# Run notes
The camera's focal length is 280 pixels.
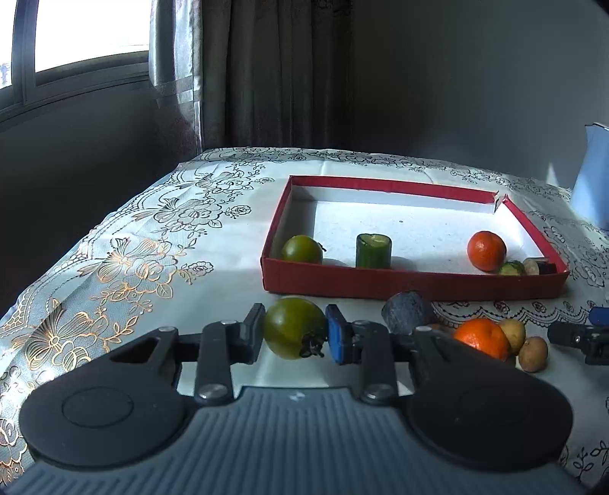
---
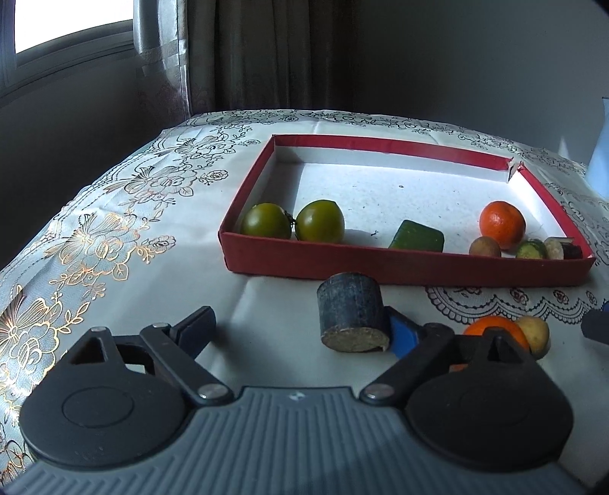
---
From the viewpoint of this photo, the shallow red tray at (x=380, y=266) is 16 centimeters away.
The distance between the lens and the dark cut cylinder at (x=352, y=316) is 12 centimeters.
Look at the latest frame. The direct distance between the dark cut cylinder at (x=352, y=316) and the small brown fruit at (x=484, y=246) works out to 12 centimeters.
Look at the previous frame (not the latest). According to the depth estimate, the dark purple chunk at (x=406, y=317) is 17 centimeters from the camera.
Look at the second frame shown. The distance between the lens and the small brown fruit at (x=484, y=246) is 17 centimeters.
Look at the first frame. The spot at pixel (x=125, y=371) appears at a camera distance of 6 centimeters.
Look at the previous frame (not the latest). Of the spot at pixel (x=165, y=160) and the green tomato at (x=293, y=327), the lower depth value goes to the green tomato at (x=293, y=327).
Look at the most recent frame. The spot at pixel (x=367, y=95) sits 113 centimeters from the camera.
